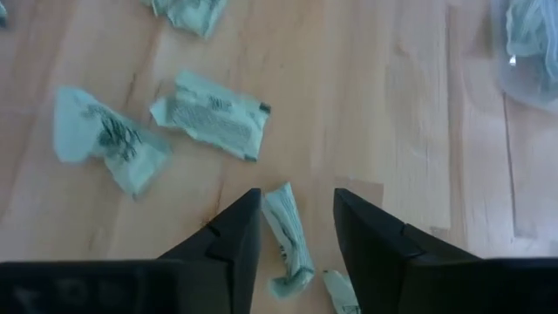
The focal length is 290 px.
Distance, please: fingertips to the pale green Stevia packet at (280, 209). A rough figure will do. about 0.03m
